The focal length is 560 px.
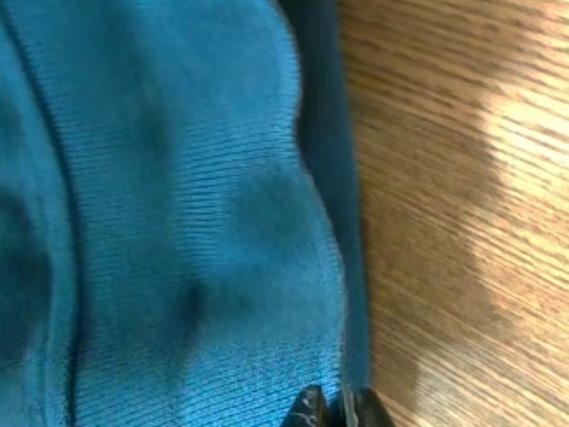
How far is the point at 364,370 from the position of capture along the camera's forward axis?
0.161m

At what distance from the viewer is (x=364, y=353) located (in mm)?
161

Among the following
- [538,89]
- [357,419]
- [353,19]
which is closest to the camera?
[357,419]

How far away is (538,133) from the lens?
133mm

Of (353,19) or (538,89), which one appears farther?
(353,19)

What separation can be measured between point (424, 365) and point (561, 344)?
0.127 feet

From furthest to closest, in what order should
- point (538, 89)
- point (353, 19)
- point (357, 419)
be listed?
point (353, 19) > point (538, 89) > point (357, 419)

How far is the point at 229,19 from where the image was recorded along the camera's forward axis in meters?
0.134

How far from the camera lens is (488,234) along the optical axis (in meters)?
0.143

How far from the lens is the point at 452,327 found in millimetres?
152

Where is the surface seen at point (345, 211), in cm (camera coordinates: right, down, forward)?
(1.7, 0.0, 15.5)

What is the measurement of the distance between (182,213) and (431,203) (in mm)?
66

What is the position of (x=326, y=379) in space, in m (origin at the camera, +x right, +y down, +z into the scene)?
(0.009, 0.035, 0.120)

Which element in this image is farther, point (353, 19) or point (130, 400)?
point (353, 19)

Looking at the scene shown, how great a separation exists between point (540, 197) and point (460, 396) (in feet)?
0.197

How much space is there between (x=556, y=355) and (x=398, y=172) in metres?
0.064

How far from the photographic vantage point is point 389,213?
6.25 inches

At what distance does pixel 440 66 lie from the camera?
14.6cm

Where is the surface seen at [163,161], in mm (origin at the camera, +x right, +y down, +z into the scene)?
(-30, -13, 148)

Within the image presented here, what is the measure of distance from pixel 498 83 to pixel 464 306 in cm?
6.0

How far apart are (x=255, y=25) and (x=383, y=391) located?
0.110 metres

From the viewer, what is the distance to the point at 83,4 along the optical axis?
145 mm
